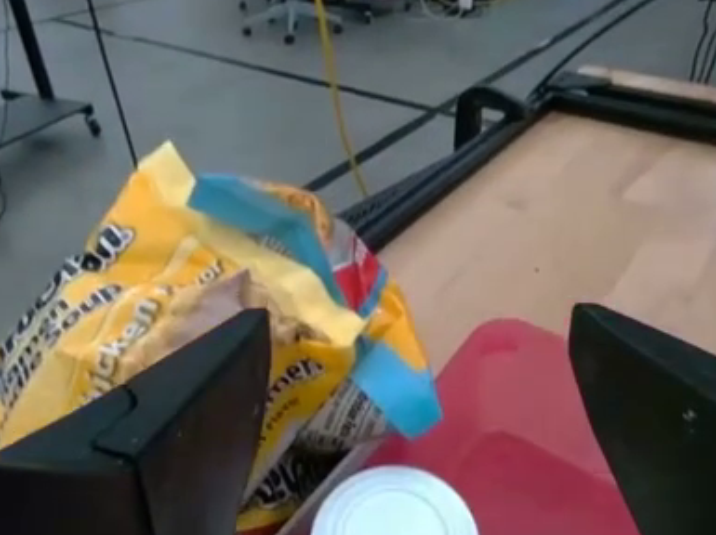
- need to line up on the white lid near 395,508, how much each way
- Go 1 millimetre to the left and 71 millimetres down.
- I need the approach-axis distance from the fingertips to the white lid near 395,508.
- About 27 millimetres.
